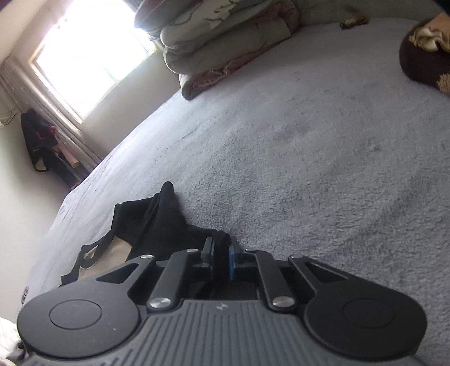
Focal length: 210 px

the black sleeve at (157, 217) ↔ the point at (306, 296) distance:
0.190 meters
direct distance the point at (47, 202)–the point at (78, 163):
0.619 meters
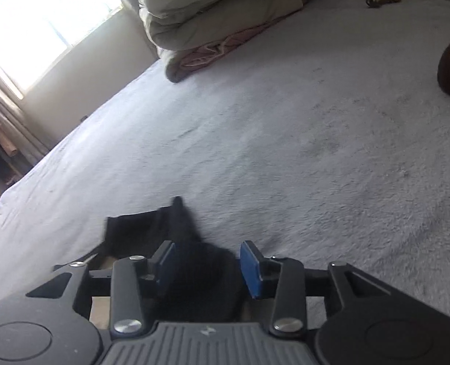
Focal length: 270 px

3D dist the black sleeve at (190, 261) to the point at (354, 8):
0.596 meters
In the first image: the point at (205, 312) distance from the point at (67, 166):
2.700 meters
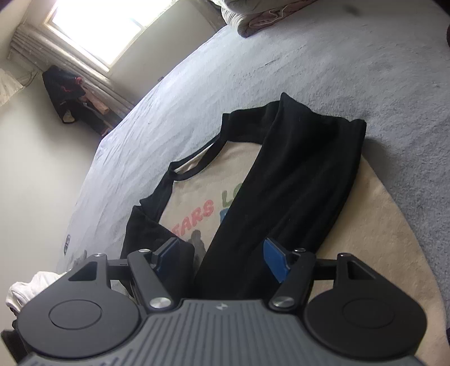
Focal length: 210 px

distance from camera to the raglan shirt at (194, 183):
0.336 meters
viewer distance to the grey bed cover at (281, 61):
0.364 meters
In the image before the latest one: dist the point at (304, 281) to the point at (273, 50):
0.531 meters
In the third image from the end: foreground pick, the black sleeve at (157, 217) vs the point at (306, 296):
The point at (306, 296)
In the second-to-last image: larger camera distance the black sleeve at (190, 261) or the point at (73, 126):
The point at (73, 126)
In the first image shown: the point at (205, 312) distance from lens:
0.053 meters
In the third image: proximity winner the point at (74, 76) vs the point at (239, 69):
The point at (239, 69)
